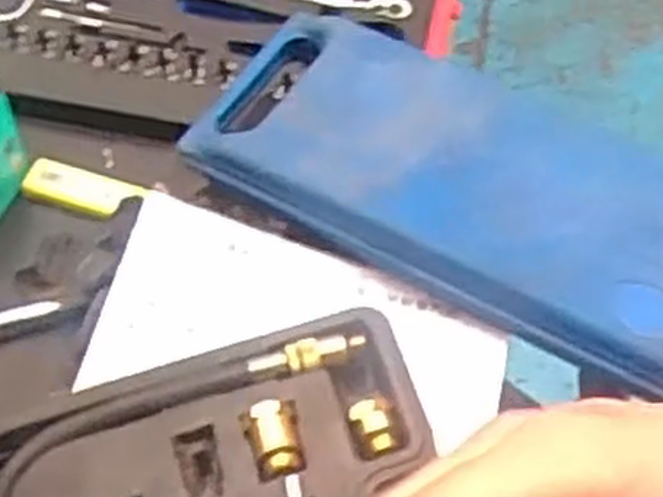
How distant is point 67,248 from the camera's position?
550 millimetres

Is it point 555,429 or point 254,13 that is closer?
point 555,429

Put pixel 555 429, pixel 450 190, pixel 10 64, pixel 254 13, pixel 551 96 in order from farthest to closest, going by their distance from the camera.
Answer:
pixel 551 96, pixel 254 13, pixel 10 64, pixel 450 190, pixel 555 429

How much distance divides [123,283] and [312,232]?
0.348ft

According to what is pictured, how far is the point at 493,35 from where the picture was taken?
2.105 meters

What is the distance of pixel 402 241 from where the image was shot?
543 millimetres

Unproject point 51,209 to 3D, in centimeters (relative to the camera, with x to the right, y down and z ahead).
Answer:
(-17.1, -2.4, 63.5)

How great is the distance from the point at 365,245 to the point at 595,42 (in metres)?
1.689

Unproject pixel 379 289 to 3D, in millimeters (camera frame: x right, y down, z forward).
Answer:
(26, 22, 566)

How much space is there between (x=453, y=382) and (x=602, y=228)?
0.113 m

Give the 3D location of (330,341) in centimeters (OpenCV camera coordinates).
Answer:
(-0.1, 4.4, 49.3)

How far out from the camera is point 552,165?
564 mm

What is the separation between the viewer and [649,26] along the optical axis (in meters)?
2.140

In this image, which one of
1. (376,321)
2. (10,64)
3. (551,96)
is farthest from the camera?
(551,96)

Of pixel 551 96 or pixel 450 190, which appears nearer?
pixel 450 190

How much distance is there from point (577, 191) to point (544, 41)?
64.26 inches

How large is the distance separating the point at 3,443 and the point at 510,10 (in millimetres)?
1835

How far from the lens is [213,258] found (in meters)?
0.557

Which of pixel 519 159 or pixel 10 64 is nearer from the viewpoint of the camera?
pixel 519 159

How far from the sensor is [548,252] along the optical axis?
0.534 m

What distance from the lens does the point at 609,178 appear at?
0.560m

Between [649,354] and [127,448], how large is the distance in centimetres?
25.2

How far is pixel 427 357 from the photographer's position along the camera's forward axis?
0.560 meters
